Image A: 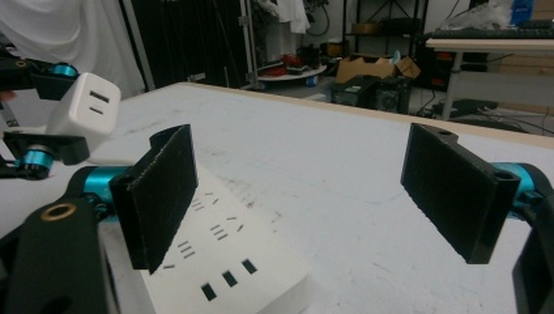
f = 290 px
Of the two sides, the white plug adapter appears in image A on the left.
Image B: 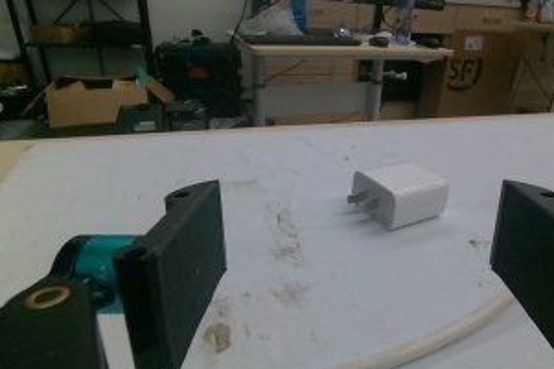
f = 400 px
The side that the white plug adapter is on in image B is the right.
